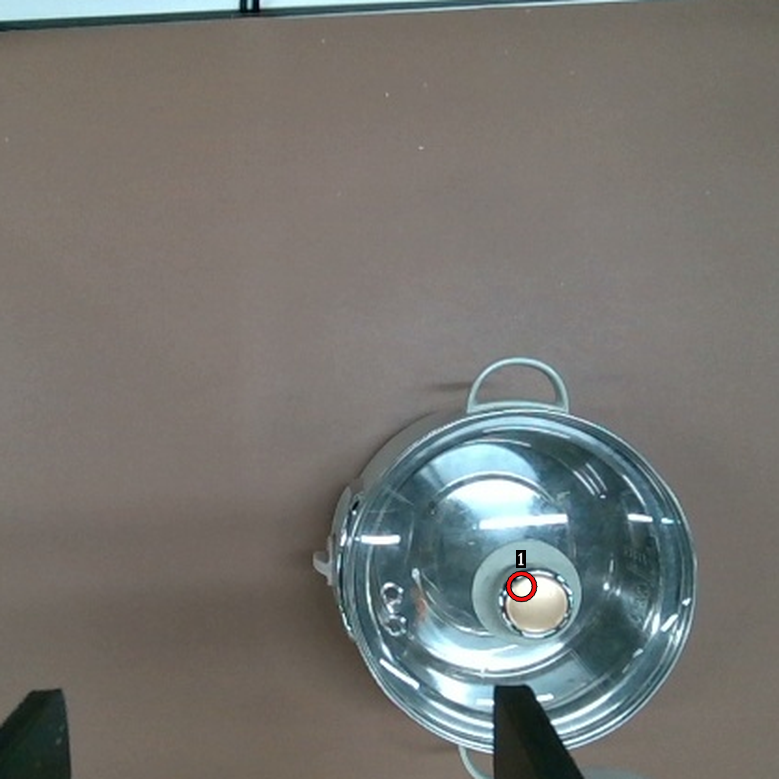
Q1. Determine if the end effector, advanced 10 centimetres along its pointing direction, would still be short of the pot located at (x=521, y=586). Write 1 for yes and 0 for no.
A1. 1

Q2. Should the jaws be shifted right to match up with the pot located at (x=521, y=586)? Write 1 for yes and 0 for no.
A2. 1

